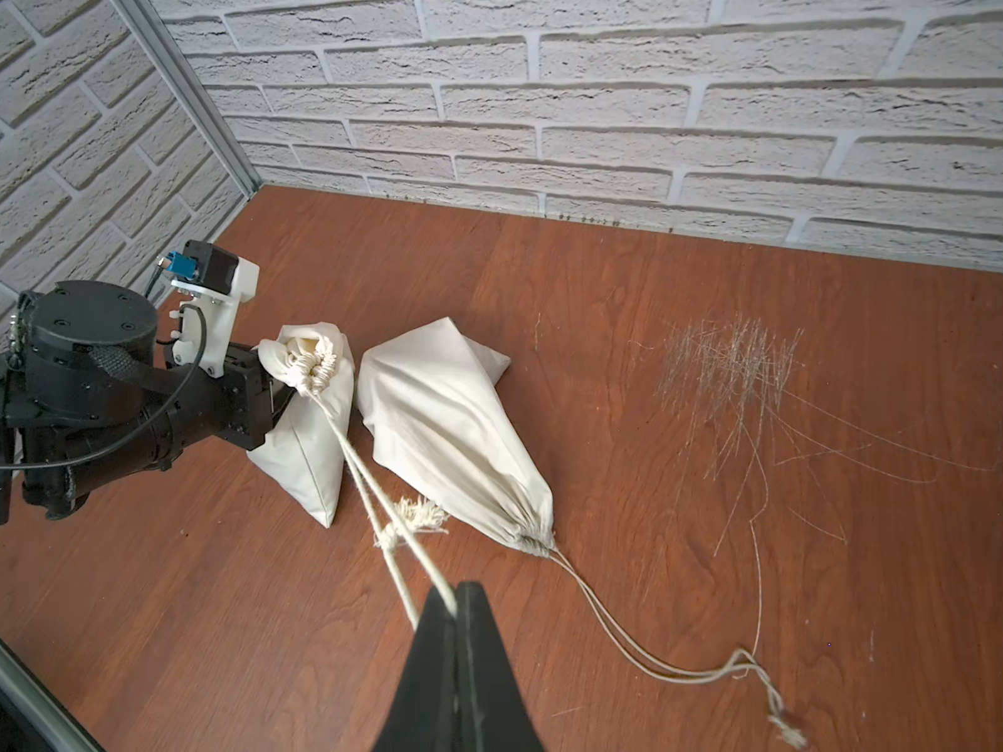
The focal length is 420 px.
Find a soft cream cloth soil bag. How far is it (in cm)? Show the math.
Position in the image: (449, 442)
Edge pixels: (416, 329), (479, 529)
Size in pixels = sqrt((479 - 416)^2 + (529 - 329)^2) = 210 px
Real size ≈ 19.0 cm
Distance = focal length * real size / size in pixels = 420 * 19.0 / 210 = 38.0 cm
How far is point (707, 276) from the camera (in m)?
0.506
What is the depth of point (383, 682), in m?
0.365
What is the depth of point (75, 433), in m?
0.241
